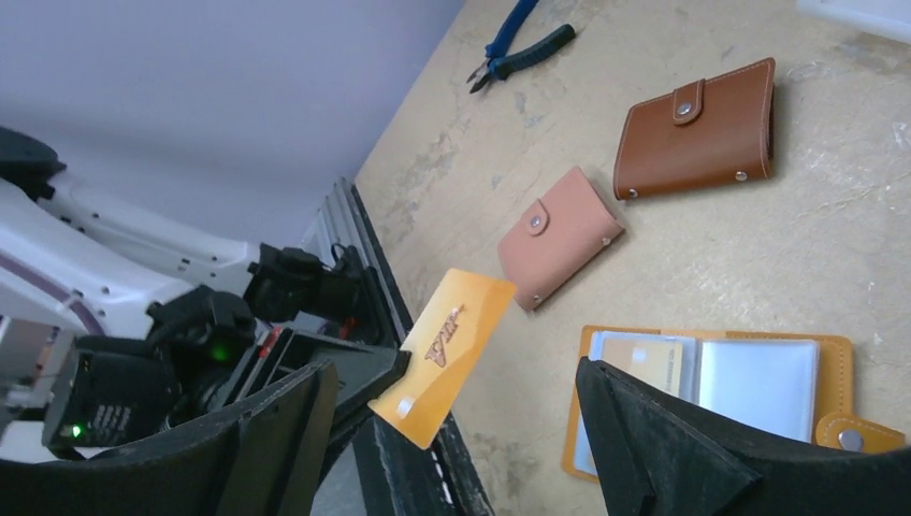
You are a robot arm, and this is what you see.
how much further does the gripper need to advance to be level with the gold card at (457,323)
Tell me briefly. The gripper's remaining advance to be level with the gold card at (457,323) is 6.9 cm.
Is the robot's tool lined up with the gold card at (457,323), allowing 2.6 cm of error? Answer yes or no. no
